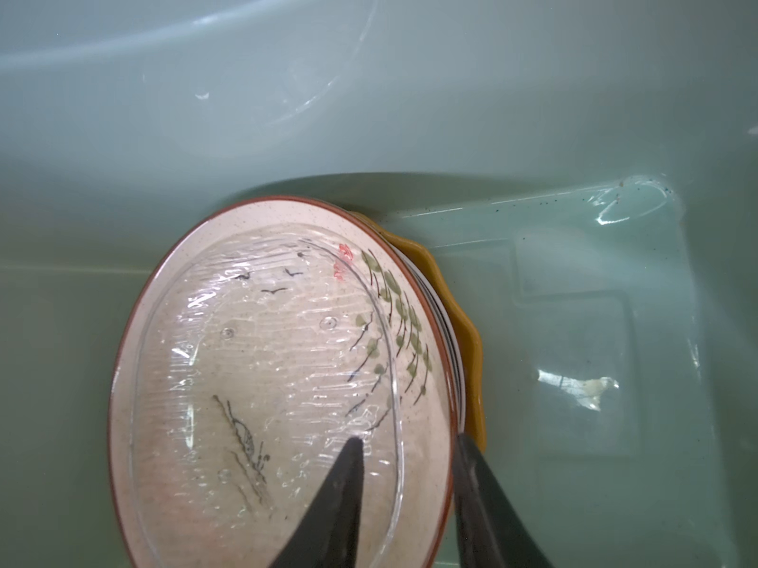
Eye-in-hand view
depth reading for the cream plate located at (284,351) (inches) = 6.3
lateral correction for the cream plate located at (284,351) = left
